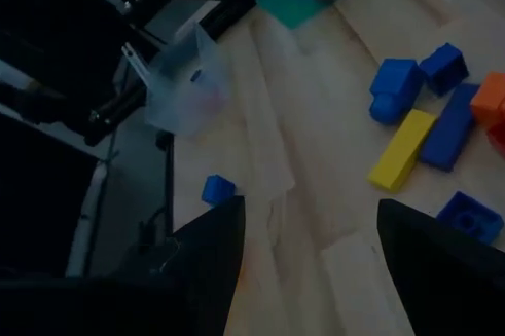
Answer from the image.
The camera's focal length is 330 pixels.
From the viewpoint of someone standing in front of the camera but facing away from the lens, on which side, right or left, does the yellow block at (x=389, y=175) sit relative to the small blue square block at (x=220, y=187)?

right

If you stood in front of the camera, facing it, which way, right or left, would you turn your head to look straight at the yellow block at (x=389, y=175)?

left

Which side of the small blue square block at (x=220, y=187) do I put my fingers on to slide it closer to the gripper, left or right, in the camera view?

left

